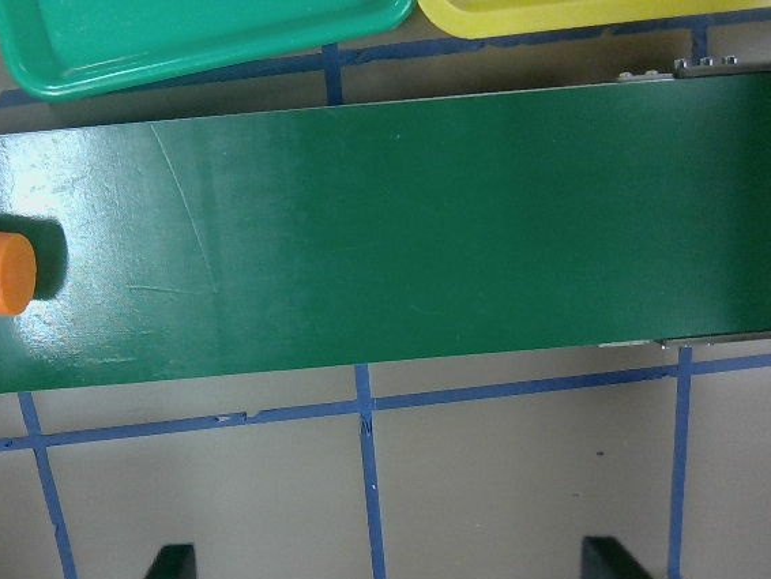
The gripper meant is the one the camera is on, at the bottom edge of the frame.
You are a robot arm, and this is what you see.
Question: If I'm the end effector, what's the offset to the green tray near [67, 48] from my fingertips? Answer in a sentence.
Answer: In gripper coordinates, the offset from the fingertips to the green tray near [67, 48] is 18.2 centimeters left, 20.5 centimeters up and 25.8 centimeters forward.

